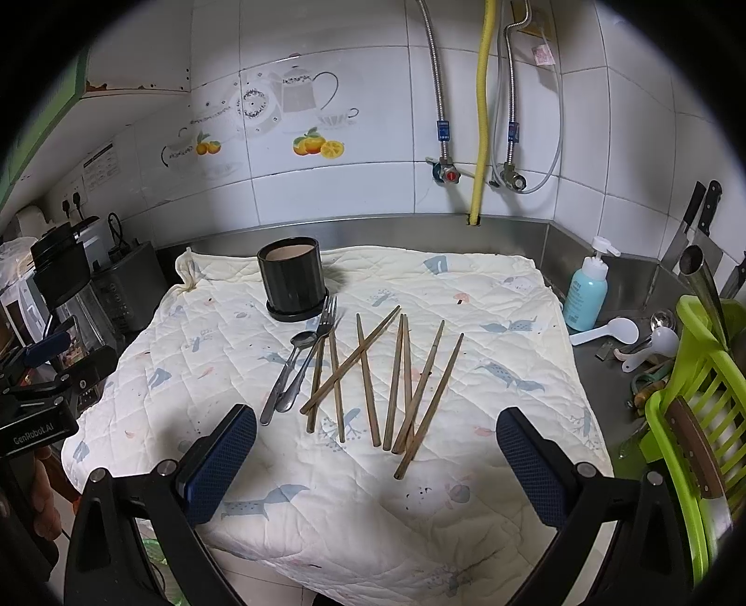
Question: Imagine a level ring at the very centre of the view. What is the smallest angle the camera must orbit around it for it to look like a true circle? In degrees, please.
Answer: Approx. 57 degrees

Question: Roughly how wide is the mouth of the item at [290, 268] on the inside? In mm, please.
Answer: Approx. 99 mm

